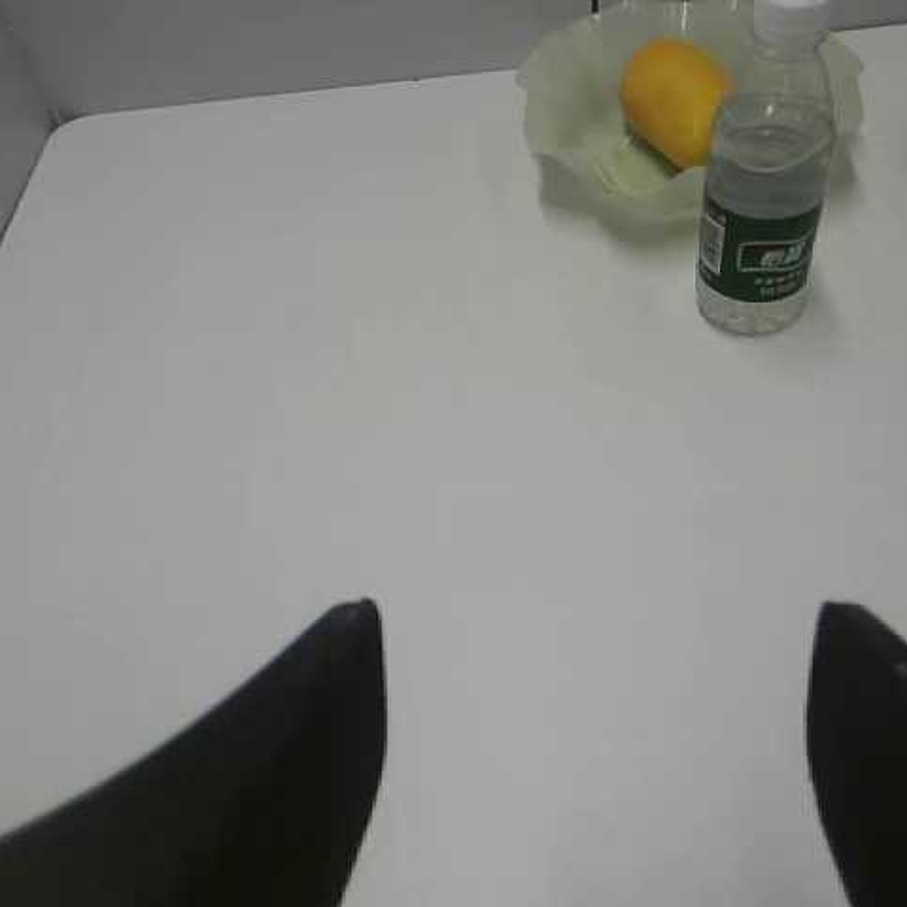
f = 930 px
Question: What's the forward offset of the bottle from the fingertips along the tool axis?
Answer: about 33.5 cm

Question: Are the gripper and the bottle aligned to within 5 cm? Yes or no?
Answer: no

